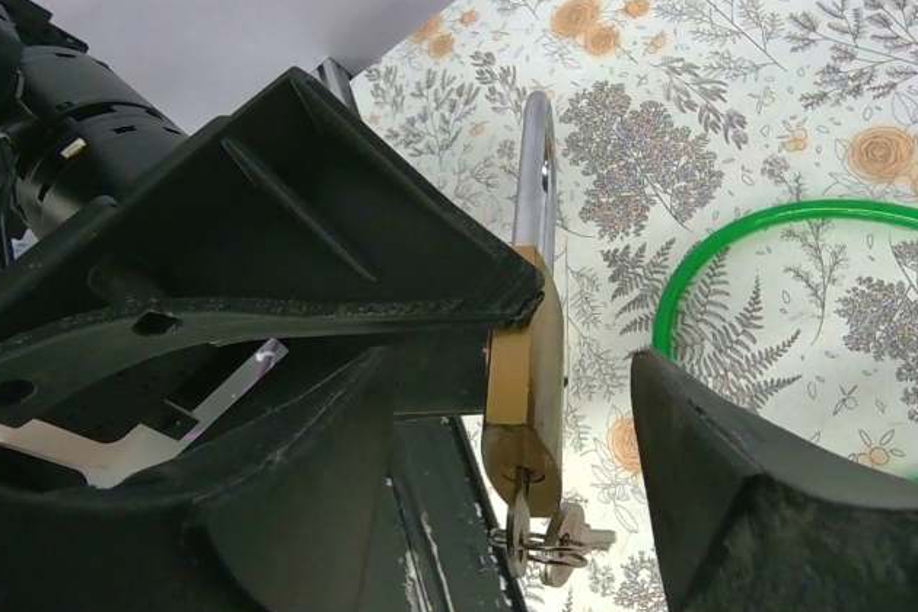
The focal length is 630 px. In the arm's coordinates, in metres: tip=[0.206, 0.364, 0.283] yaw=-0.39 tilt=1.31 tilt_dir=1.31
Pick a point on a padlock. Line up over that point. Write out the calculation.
Padlock: at (526, 365)
Going straight down, the gripper lands at: (512, 361)
Error right in the picture ≈ 0.013 m
Error up in the picture ≈ -0.007 m
Picture right, in the arm's axes = (cos(yaw), sin(yaw)) = (cos(-0.39), sin(-0.39)) = (0.925, -0.380)
Picture up, in the arm's axes = (-sin(yaw), cos(yaw)) = (0.380, 0.925)
Move = error right × picture right + error up × picture up = 0.013 × (0.925, -0.380) + (-0.007) × (0.380, 0.925) = (0.009, -0.011) m
Goal = tip + move = (0.206, 0.364) + (0.009, -0.011) = (0.215, 0.353) m
Length of the move = √(0.009² + (-0.011)²) = 0.014 m
Lined up before moving (within 0.02 m)? 0.014 < 0.02, so yes
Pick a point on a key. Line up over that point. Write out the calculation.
Key: at (519, 532)
Going straight down, the gripper lands at: (512, 361)
Error right in the picture ≈ -0.002 m
Error up in the picture ≈ -0.038 m
Picture right, in the arm's axes = (cos(yaw), sin(yaw)) = (cos(-0.39), sin(-0.39)) = (0.925, -0.380)
Picture up, in the arm's axes = (-sin(yaw), cos(yaw)) = (0.380, 0.925)
Move = error right × picture right + error up × picture up = -0.002 × (0.925, -0.380) + (-0.038) × (0.380, 0.925) = (-0.016, -0.034) m
Goal = tip + move = (0.206, 0.364) + (-0.016, -0.034) = (0.190, 0.330) m
Length of the move = √((-0.016)² + (-0.034)²) = 0.038 m
Lined up before moving (within 0.02 m)? 0.038 ≥ 0.02, so no
